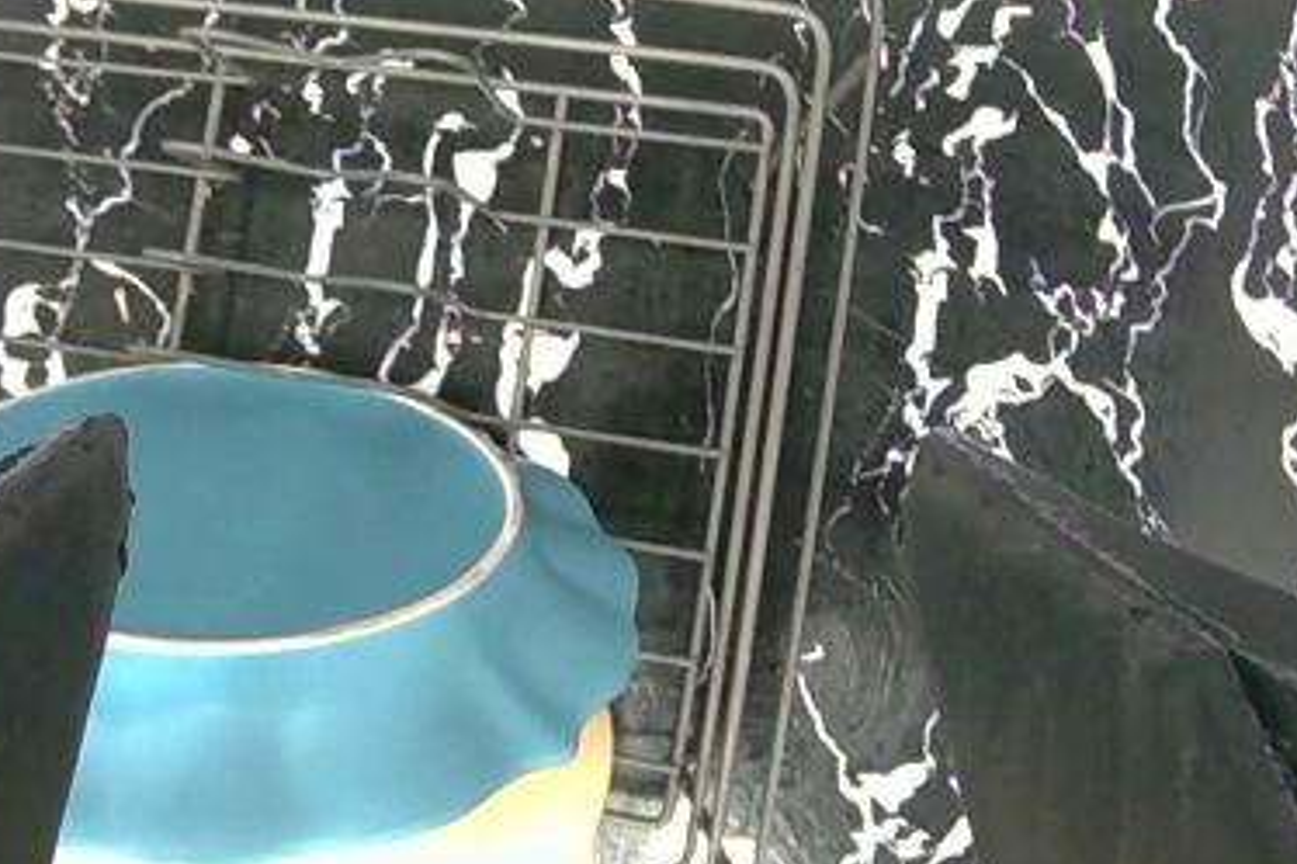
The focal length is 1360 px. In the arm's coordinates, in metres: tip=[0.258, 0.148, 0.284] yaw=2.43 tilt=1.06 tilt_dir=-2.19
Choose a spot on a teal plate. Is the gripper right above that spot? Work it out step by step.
Teal plate: pixel (376, 615)
Where the gripper would land: (662, 512)
Error right in the image ≈ -0.049 m
Error up in the image ≈ -0.023 m
Image right, in the arm's axes = (cos(yaw), sin(yaw)) = (cos(2.43), sin(2.43)) = (-0.757, 0.653)
Image up, in the arm's axes = (-sin(yaw), cos(yaw)) = (-0.653, -0.757)
Move = error right * image right + error up * image up = -0.049 * (-0.757, 0.653) + (-0.023) * (-0.653, -0.757) = (0.052, -0.015) m
Target = tip + move = (0.258, 0.148) + (0.052, -0.015) = (0.310, 0.133) m
Length of the move = sqrt(0.052^2 + (-0.015)^2) = 0.054 m
Lined up (within 0.02 m)? 0.054 >= 0.02, so no
